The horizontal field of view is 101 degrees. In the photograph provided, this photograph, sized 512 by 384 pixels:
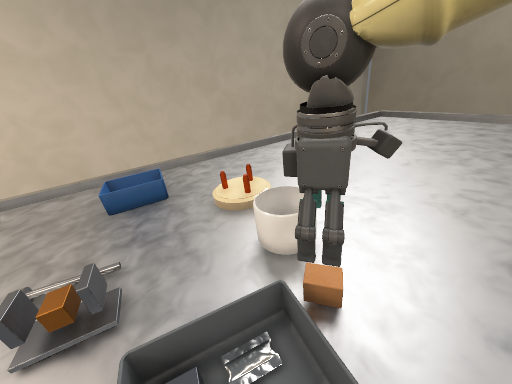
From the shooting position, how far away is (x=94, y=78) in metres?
2.692

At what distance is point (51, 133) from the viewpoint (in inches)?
105.95

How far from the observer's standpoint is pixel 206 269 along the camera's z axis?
0.449 m

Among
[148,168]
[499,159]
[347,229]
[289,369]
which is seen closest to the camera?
[289,369]

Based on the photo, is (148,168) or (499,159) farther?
(148,168)

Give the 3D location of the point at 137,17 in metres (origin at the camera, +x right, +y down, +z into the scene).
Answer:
(-1.486, -2.189, 2.673)

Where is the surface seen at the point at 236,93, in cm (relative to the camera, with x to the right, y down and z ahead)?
(-32.3, -163.4, 353.5)

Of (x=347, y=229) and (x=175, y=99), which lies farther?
(x=175, y=99)

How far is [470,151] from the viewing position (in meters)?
0.841

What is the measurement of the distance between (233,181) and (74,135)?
3145 mm

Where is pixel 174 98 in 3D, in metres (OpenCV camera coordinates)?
(-1.209, -1.387, 3.160)

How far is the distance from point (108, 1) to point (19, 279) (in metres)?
3.390

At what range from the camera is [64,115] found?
105.78 inches

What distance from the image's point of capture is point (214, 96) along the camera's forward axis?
339.8cm

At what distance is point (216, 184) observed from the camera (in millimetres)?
855

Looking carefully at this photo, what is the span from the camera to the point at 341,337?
0.301 metres

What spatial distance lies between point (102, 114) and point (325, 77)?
11.569ft

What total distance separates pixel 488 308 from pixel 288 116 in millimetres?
4154

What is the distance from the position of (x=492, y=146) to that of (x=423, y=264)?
0.855 metres

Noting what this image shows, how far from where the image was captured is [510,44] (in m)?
2.668

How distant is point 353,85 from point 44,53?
16.503 feet

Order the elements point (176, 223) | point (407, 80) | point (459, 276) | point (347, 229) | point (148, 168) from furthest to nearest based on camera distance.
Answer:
point (407, 80), point (148, 168), point (176, 223), point (347, 229), point (459, 276)

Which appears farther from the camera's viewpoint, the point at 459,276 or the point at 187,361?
the point at 459,276
